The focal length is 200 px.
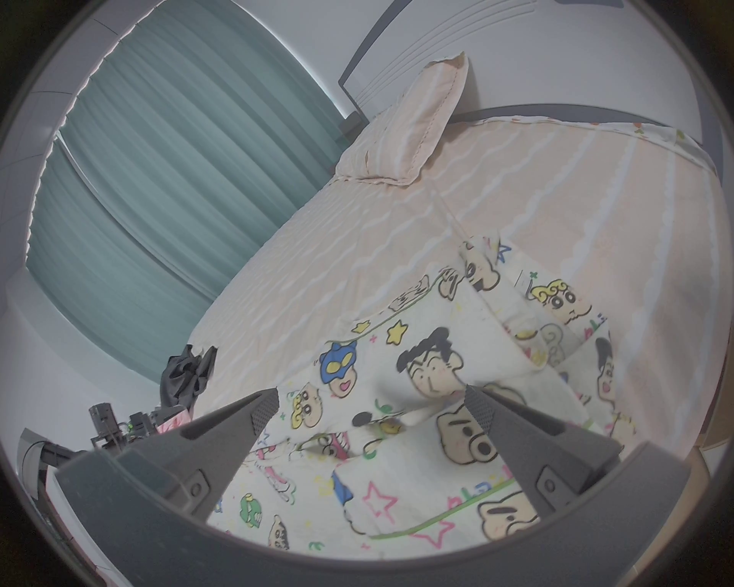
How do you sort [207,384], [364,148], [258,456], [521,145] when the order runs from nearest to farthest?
[258,456], [521,145], [207,384], [364,148]

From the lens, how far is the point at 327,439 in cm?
16.5

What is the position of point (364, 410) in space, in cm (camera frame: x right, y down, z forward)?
(-0.2, 8.9, 13.8)

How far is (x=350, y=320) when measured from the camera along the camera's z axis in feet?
0.805

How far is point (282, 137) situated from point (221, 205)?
2.135 ft

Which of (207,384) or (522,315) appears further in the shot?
(207,384)

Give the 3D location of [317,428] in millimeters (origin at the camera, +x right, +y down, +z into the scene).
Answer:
(-43, 117, 150)

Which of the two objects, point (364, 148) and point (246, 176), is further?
point (246, 176)

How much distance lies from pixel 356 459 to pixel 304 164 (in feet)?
5.360

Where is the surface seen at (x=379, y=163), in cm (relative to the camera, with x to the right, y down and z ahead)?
(3.3, -33.7, 45.9)

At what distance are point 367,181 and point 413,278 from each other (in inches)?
18.62

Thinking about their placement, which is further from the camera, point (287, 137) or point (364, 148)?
point (287, 137)

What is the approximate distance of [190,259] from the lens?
3.990 feet

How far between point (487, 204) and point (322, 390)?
290 mm

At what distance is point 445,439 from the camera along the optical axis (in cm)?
9.1

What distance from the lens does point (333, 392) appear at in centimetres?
15.7

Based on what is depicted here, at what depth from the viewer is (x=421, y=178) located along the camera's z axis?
372mm

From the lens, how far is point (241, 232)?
1.295 metres

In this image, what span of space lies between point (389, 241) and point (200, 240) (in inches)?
62.95

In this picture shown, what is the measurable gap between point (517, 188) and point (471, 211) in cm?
7.6

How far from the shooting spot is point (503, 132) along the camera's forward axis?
0.304m

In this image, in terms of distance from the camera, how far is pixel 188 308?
1369 millimetres

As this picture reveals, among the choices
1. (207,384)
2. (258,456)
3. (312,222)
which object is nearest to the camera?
(258,456)
